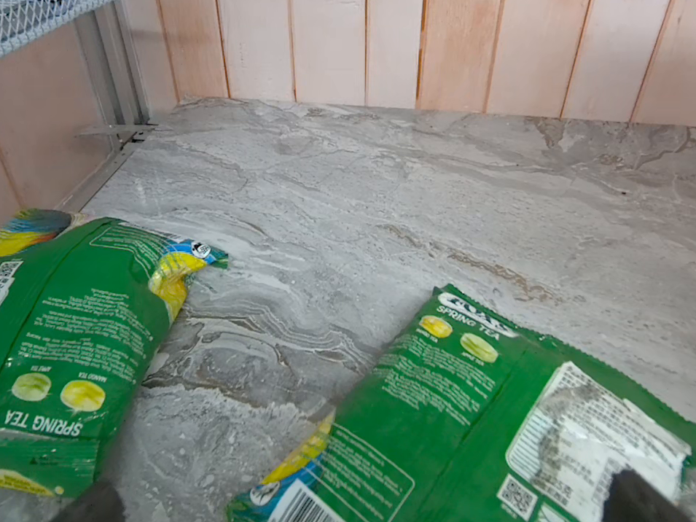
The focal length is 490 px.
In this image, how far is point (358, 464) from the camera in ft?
0.62

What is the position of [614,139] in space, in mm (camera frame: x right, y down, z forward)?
(237, -102, 421)

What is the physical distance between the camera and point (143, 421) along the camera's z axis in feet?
0.77

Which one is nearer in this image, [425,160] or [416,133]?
[425,160]

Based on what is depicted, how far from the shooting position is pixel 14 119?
1.253ft

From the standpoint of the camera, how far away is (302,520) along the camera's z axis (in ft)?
0.59

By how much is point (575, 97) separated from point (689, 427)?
31.3 cm

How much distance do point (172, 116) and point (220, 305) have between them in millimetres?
249

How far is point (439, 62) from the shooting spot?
441mm

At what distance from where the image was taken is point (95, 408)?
21.0cm

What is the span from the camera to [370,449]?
193 mm

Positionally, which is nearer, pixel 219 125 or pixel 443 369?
pixel 443 369

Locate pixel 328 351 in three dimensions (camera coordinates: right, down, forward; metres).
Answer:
(-0.010, 0.043, 0.263)

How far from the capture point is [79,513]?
8.7 centimetres

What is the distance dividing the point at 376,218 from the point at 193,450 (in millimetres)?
181

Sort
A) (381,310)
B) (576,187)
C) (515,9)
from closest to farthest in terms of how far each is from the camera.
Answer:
(381,310) → (576,187) → (515,9)

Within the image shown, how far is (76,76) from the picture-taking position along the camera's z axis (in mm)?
437

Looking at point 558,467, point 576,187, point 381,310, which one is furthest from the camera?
point 576,187

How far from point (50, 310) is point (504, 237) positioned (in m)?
0.26

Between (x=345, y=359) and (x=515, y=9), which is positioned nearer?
(x=345, y=359)

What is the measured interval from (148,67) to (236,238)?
0.25 m

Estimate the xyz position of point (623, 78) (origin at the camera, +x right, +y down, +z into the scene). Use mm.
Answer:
(252, -156, 427)

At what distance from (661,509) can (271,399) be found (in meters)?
0.19
